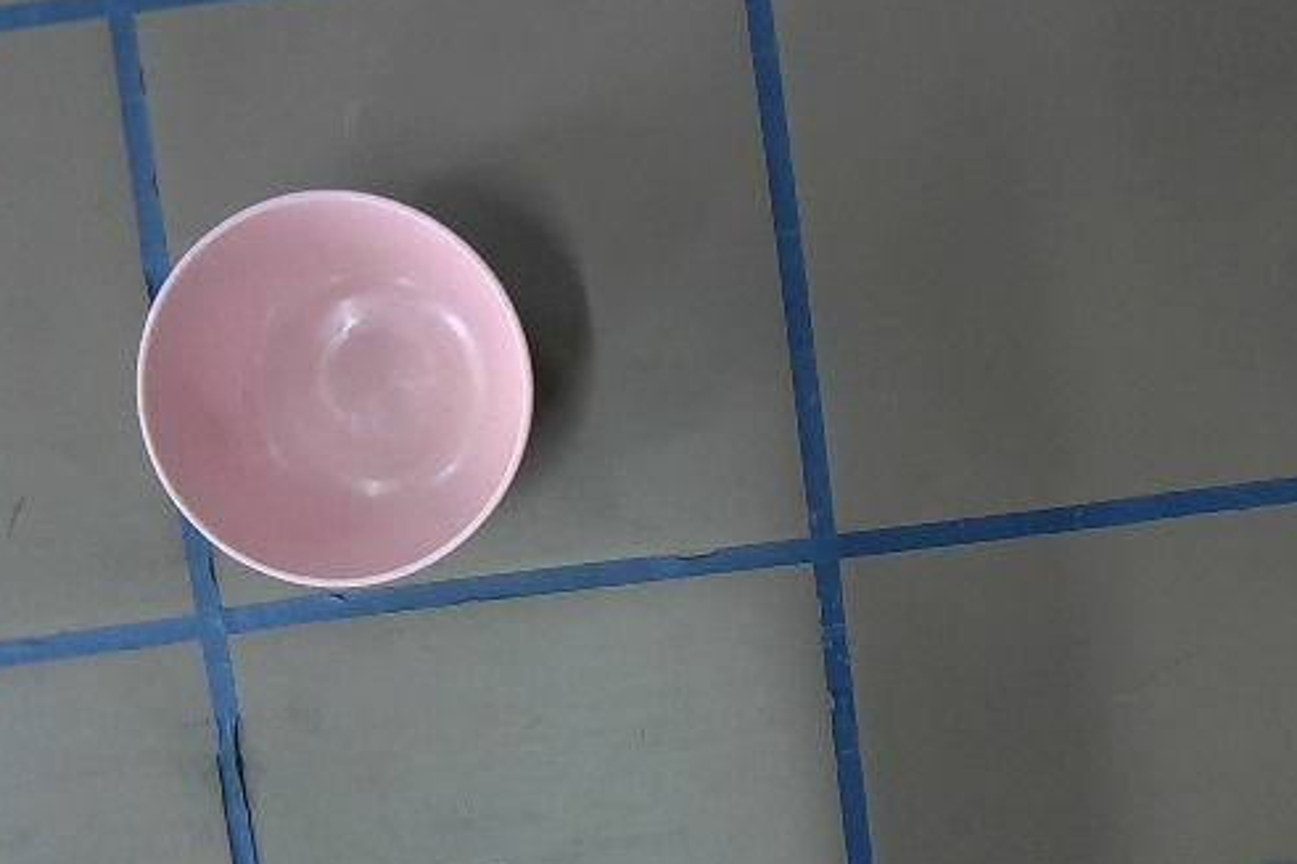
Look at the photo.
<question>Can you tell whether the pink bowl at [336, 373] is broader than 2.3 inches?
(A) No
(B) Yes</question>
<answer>B</answer>
